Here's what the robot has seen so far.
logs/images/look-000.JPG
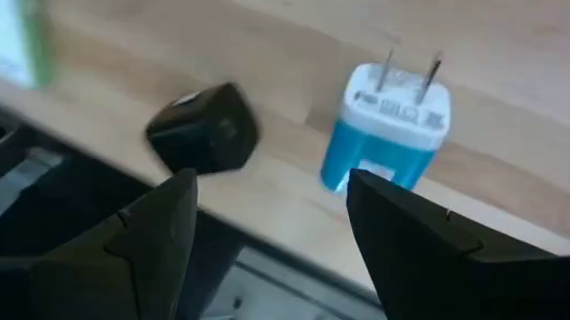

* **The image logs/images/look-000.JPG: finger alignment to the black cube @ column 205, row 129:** Left by 3 cm / up by 0 cm.
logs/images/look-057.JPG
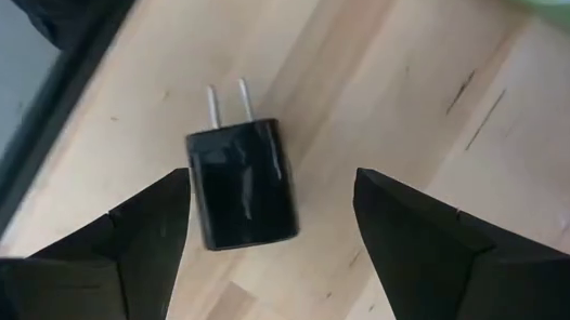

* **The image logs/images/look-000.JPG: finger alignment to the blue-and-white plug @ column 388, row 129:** Right by 4 cm / up by 2 cm.
